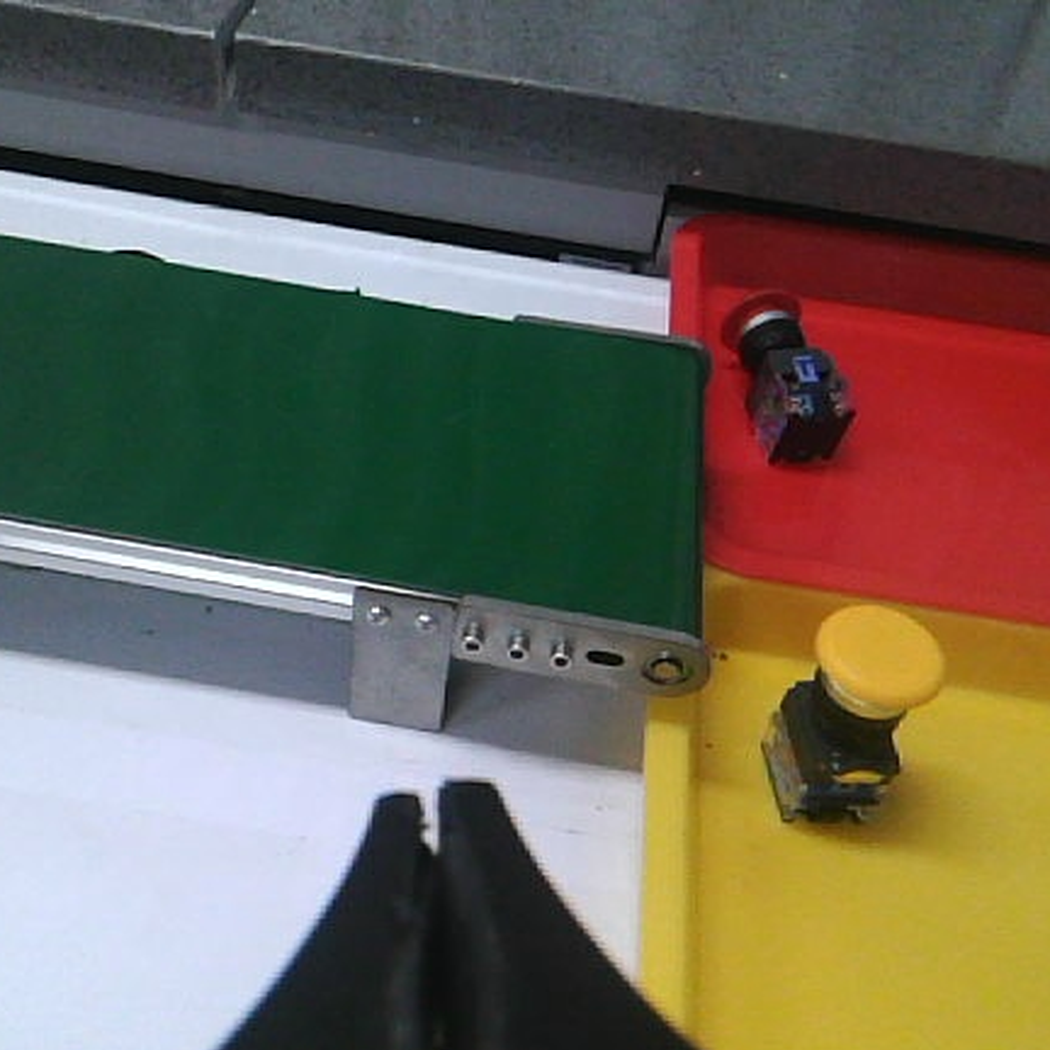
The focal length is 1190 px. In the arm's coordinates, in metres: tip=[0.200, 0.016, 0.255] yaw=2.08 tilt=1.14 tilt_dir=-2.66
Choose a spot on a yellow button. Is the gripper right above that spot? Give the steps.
Yellow button: at (854, 701)
Where the gripper would land: below the picture
Error right in the picture ≈ 0.131 m
Error up in the picture ≈ 0.161 m
Picture right, in the arm's axes = (cos(yaw), sin(yaw)) = (cos(2.08), sin(2.08)) = (-0.487, 0.873)
Picture up, in the arm's axes = (-sin(yaw), cos(yaw)) = (-0.873, -0.487)
Move = error right · picture right + error up · picture up = 0.131 · (-0.487, 0.873) + 0.161 · (-0.873, -0.487) = (-0.204, 0.036) m
New position = tip + move = (0.200, 0.016) + (-0.204, 0.036) = (-0.004, 0.052) m
Distance to move = √((-0.204)² + 0.036²) = 0.207 m
Lined up (within 0.02 m)? 0.207 ≥ 0.02, so no
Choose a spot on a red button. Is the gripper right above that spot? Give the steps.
Red button: at (788, 377)
Where the gripper would land: below the picture
Error right in the picture ≈ 0.160 m
Error up in the picture ≈ 0.355 m
Picture right, in the arm's axes = (cos(yaw), sin(yaw)) = (cos(2.08), sin(2.08)) = (-0.487, 0.873)
Picture up, in the arm's axes = (-sin(yaw), cos(yaw)) = (-0.873, -0.487)
Move = error right · picture right + error up · picture up = 0.160 · (-0.487, 0.873) + 0.355 · (-0.873, -0.487) = (-0.388, -0.033) m
New position = tip + move = (0.200, 0.016) + (-0.388, -0.033) = (-0.188, -0.017) m
Distance to move = √((-0.388)² + (-0.033)²) = 0.389 m
Lined up (within 0.02 m)? 0.389 ≥ 0.02, so no
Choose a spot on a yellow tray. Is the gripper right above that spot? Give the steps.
Yellow tray: at (1017, 946)
Where the gripper would land: below the picture
Error right in the picture ≈ 0.192 m
Error up in the picture ≈ 0.120 m
Picture right, in the arm's axes = (cos(yaw), sin(yaw)) = (cos(2.08), sin(2.08)) = (-0.487, 0.873)
Picture up, in the arm's axes = (-sin(yaw), cos(yaw)) = (-0.873, -0.487)
Move = error right · picture right + error up · picture up = 0.192 · (-0.487, 0.873) + 0.120 · (-0.873, -0.487) = (-0.198, 0.109) m
New position = tip + move = (0.200, 0.016) + (-0.198, 0.109) = (0.002, 0.125) m
Distance to move = √((-0.198)² + 0.109²) = 0.226 m
Lined up (within 0.02 m)? 0.226 ≥ 0.02, so no
